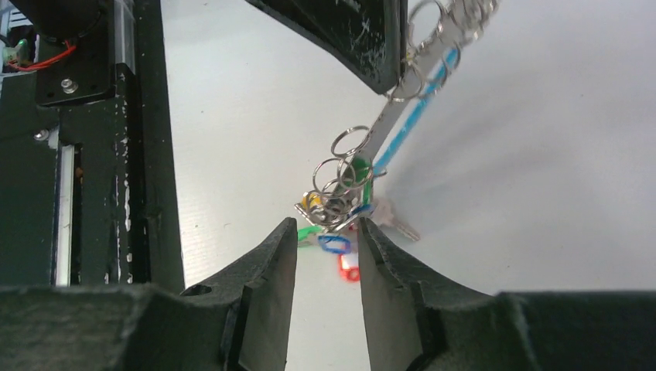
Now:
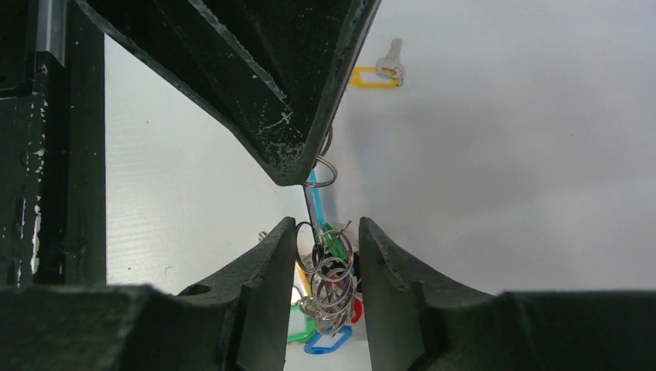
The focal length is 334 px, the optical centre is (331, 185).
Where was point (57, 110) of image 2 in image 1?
[133, 109]
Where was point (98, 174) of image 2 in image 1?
[167, 155]
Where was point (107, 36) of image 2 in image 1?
[166, 47]
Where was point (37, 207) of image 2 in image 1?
[126, 182]
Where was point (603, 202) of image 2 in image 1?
[615, 153]
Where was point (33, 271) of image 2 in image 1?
[127, 229]
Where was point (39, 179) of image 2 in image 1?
[126, 161]
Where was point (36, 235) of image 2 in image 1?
[127, 202]
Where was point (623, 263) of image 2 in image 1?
[636, 207]
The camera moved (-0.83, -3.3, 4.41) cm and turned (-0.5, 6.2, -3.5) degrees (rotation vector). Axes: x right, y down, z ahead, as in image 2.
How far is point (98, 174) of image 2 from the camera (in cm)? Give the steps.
Same point in image 1: (167, 155)
Lens distortion: small
Without the rotation = (167, 155) rotated by (0.5, -6.2, 3.5) degrees = (122, 138)
Shift in y = 138 - 174 = -36 px
Pixels from centre = 138 - 185 = -47 px
Depth = (focal length * move down - pixels from centre * move ahead) / shift = (334 * (-3.3) - (-47) * 4.41) / (-36) = (-1102.2 - (-207.27)) / (-36) = -894.93 / (-36) = 24.9 cm
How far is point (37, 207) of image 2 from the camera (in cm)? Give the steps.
Same point in image 1: (126, 182)
Lens distortion: small
Without the rotation = (126, 182) rotated by (0.5, -6.2, 3.5) degrees = (73, 164)
Shift in y = 164 - 207 = -43 px
Pixels from centre = 164 - 185 = -21 px
Depth = (focal length * move down - pixels from centre * move ahead) / shift = (334 * (-3.3) - (-21) * 4.41) / (-43) = (-1102.2 - (-92.61)) / (-43) = -1009.59 / (-43) = 23.5 cm
